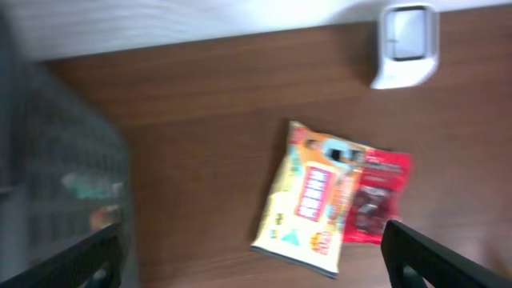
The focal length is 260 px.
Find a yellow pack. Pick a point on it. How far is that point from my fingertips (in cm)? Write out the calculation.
Where the fingertips would meet: at (253, 236), depth ≈ 9.5 cm
Yellow pack: at (299, 237), depth ≈ 40.9 cm
Forward = object depth − fingertip depth = 40.9 − 9.5 = 31.4 cm
Right of the fingertips ≈ 6.9 cm
Down from the fingertips ≈ 11.2 cm
Straight-line distance = √(forward² + right² + down²) = √(31.4² + 6.9² + 11.2²) = 34.0 cm
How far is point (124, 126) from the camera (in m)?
0.472
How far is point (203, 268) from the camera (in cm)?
42.6
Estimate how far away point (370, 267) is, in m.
0.429
